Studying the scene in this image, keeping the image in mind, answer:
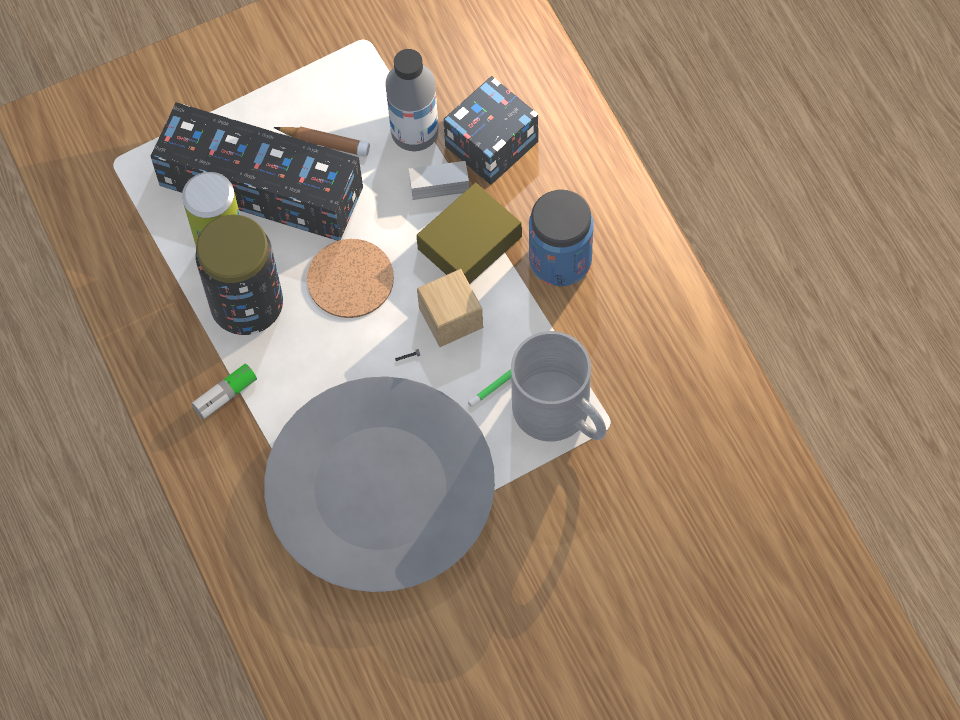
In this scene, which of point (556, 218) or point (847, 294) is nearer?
point (556, 218)

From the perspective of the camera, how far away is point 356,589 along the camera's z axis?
2.309m

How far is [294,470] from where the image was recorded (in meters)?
2.373

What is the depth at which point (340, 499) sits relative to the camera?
2.366 meters

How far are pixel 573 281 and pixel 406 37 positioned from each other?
1.185 feet

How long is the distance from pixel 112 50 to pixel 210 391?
1303 mm

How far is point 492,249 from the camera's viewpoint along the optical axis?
2448 mm

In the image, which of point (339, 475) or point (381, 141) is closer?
point (339, 475)

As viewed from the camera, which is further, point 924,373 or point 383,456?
point 924,373

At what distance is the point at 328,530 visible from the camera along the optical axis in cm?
235.2

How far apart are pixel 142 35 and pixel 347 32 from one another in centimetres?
105.2

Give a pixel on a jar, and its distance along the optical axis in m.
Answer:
(239, 274), 2.328 m

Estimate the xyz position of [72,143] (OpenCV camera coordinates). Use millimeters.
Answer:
(-447, -238, 2552)

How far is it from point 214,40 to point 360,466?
546mm

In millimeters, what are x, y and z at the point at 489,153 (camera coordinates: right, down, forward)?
(10, -219, 2464)

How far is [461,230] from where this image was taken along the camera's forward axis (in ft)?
8.057

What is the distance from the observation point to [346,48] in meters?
2.593

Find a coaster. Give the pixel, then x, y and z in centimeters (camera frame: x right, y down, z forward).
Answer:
[350, 278], at (-13.8, -8.7, 247.0)

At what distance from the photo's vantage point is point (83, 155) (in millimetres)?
2546
